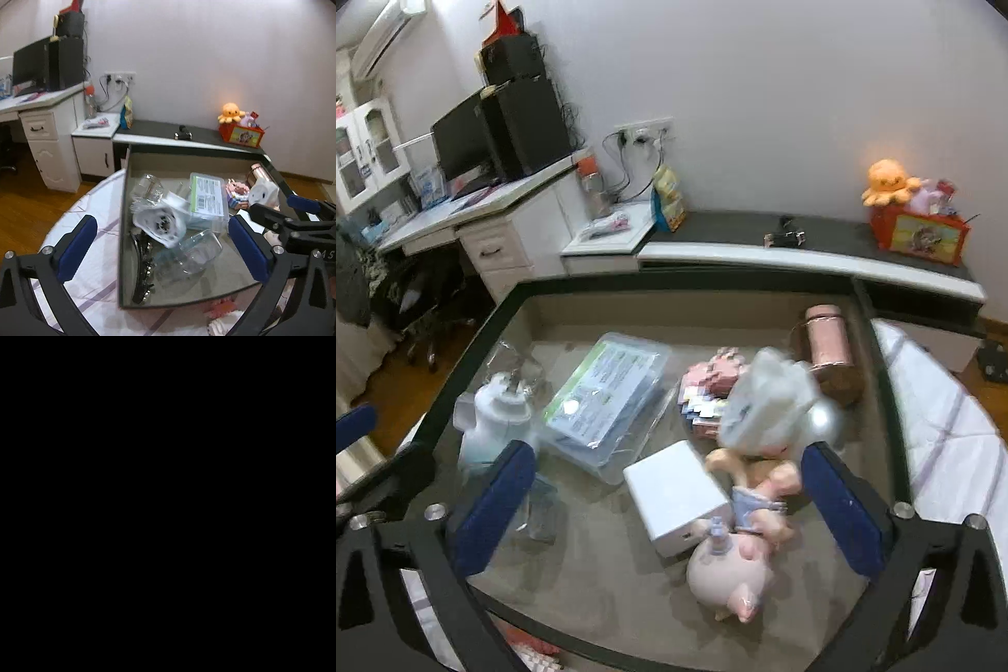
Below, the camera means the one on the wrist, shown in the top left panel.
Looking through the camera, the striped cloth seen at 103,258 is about 158 mm away.
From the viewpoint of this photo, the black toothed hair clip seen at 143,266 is 147 mm away.
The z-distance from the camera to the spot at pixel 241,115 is 1062 mm.
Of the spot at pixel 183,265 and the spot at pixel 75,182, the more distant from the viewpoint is the spot at pixel 75,182.
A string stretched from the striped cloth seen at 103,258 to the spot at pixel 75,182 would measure 1105 mm.
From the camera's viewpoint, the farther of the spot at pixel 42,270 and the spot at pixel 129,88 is the spot at pixel 129,88.
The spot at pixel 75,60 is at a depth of 777 mm.
